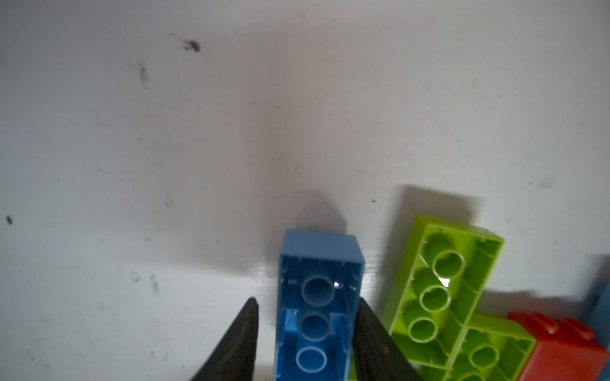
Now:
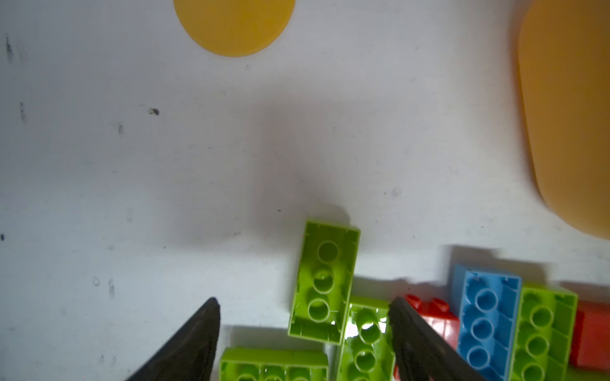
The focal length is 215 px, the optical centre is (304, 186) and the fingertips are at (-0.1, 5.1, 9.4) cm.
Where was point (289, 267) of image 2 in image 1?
[381, 274]
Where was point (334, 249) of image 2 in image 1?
[457, 261]
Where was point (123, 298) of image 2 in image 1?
[169, 295]
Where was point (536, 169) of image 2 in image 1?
out of view
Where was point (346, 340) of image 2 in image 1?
[449, 361]
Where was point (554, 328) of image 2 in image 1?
out of view
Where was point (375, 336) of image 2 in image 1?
[488, 360]
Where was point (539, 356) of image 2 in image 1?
out of view
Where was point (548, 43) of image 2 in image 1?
out of view
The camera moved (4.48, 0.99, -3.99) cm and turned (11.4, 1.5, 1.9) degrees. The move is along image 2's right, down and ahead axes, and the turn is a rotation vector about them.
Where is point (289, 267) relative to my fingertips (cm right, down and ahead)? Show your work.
In image 1: (381, 274)
Lens distortion: small
Without the rotation = (381, 274) rotated by (-11.4, -1.5, -1.9) degrees = (387, 325)
Disparity in x = 387 − 289 = 98 px
Pixels from centre = 387 − 304 = 83 px
Depth = (focal length × move right − pixels from centre × move ahead) ÷ disparity = (215 × 4.48 − 83 × (-3.99)) ÷ 98 = (963.2 − (-331.17)) ÷ 98 = 1294.37 ÷ 98 = 13.2 cm
Right of the camera ≈ -0.9 cm
Down from the camera ≈ 4.7 cm
From the fingertips = (right, down, depth) − fingertips = (-0.9, 4.7, 13.2) − (-0.1, 5.1, 9.4) = (-0.8, -0.4, 3.8) cm
Between the fingers? no
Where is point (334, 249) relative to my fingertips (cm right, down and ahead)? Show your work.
In image 1: (457, 261)
Lens distortion: small
Without the rotation = (457, 261) rotated by (-11.4, -1.5, -1.9) degrees = (466, 306)
Disparity in x = 466 − 334 = 132 px
Pixels from centre = 466 − 304 = 162 px
Depth = (focal length × move right − pixels from centre × move ahead) ÷ disparity = (215 × 4.48 − 162 × (-3.99)) ÷ 132 = (963.2 − (-646.38)) ÷ 132 = 1609.58 ÷ 132 = 12.2 cm
Right of the camera ≈ 1.7 cm
Down from the camera ≈ 3.3 cm
From the fingertips = (right, down, depth) − fingertips = (1.7, 3.3, 12.2) − (-0.1, 5.1, 9.4) = (1.8, -1.8, 2.8) cm
Between the fingers? no
